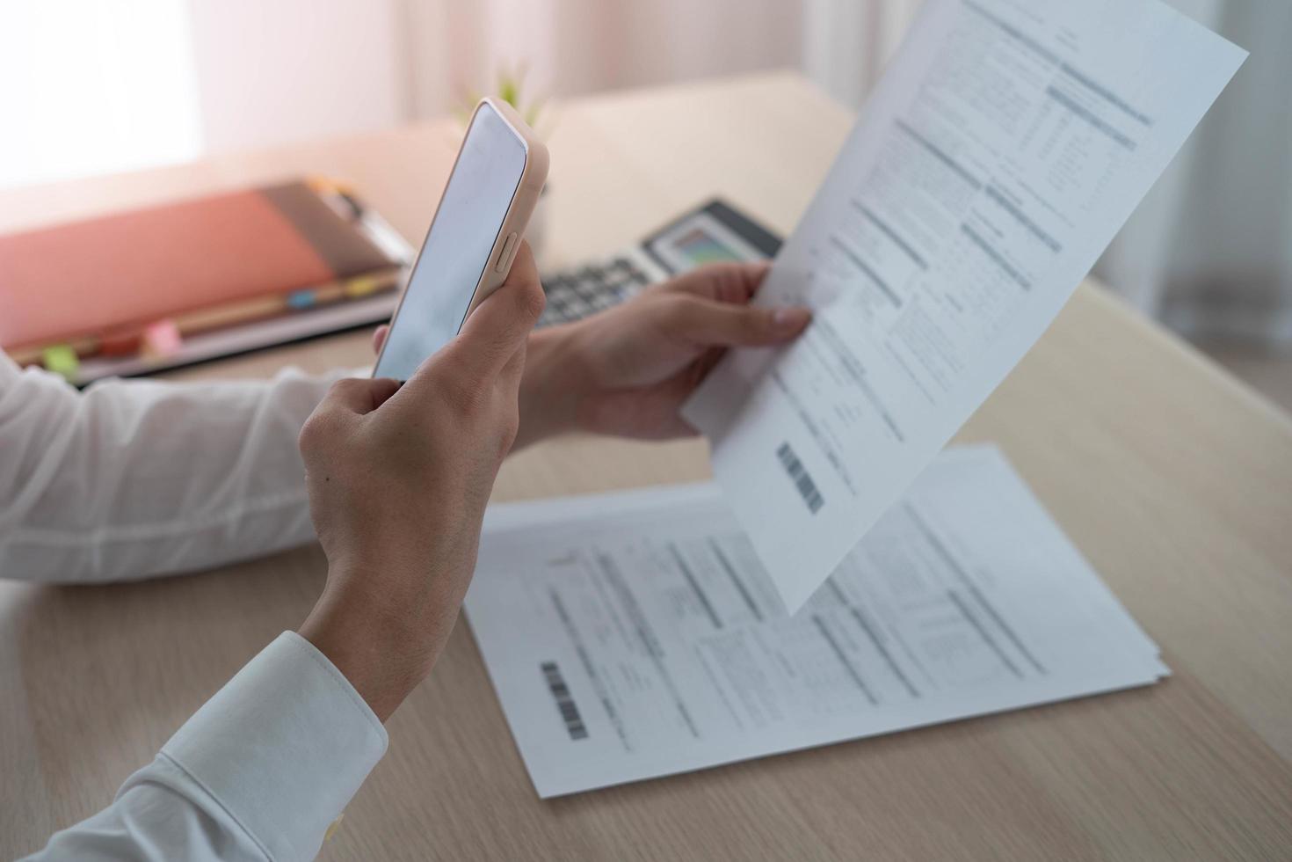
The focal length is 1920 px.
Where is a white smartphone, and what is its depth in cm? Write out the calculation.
Pixel: (468, 236)
Endpoints: (401, 377), (519, 116)
Span in pixels = √((519 - 401)² + (377 - 116)²) = 286 px
Actual span ≈ 11.0 cm
Depth = focal length · actual span / span in pixels = 1920 · 11.0 / 286 = 73.8 cm
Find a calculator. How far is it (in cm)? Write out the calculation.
Pixel: (657, 261)
Endpoints: (539, 318), (761, 225)
Span in pixels = √((761 - 539)² + (318 - 225)²) = 241 px
Actual span ≈ 13.7 cm
Depth = focal length · actual span / span in pixels = 1920 · 13.7 / 241 = 109.1 cm
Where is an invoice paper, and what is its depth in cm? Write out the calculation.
Pixel: (761, 675)
Endpoints: (482, 649), (1118, 608)
Span in pixels = √((1118 - 482)² + (649 - 608)²) = 637 px
Actual span ≈ 27.8 cm
Depth = focal length · actual span / span in pixels = 1920 · 27.8 / 637 = 83.8 cm
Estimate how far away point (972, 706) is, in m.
0.80
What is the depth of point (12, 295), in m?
0.99
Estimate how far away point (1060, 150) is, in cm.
75.3
